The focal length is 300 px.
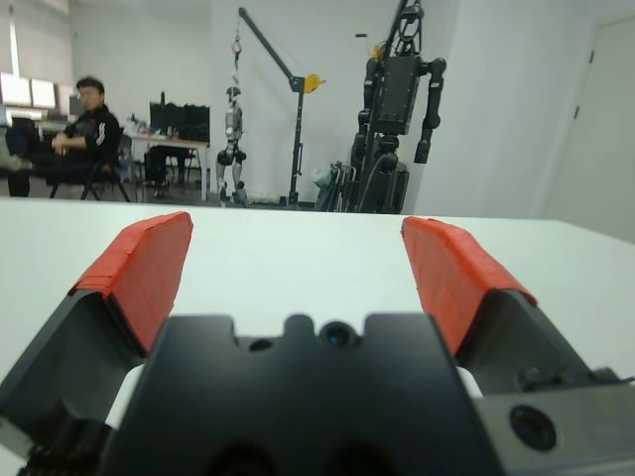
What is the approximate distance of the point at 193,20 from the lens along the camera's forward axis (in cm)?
385.4

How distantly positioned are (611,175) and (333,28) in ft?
8.409

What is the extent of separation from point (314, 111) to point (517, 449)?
3290mm

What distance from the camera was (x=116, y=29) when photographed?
386.3cm

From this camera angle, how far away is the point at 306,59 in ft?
9.585

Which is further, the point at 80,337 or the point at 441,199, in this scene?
the point at 441,199

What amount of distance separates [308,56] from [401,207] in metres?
1.785

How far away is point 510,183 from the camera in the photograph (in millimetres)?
2401

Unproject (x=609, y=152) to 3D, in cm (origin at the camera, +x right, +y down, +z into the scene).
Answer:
(208.4, -65.2, 192.8)

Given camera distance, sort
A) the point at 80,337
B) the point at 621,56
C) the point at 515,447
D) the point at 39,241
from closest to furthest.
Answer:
the point at 515,447
the point at 80,337
the point at 39,241
the point at 621,56

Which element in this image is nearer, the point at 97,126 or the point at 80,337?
the point at 80,337

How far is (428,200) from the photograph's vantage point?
2.357 m

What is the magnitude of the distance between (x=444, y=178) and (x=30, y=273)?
2544 millimetres

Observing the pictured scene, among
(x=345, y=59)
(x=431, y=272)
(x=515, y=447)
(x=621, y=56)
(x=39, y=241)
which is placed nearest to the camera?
(x=515, y=447)

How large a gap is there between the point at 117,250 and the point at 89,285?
0.015m

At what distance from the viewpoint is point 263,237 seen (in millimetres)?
484

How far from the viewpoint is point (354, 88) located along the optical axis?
3.005 meters

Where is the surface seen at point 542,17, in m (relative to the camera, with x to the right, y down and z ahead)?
(1.721, -1.641, 2.021)

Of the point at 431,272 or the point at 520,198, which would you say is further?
the point at 520,198

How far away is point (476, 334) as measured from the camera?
0.272 feet

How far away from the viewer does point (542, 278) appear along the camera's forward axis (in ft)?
1.413

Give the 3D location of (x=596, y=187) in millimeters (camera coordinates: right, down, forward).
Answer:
(2059, -425, 2009)

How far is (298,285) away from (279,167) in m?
2.944
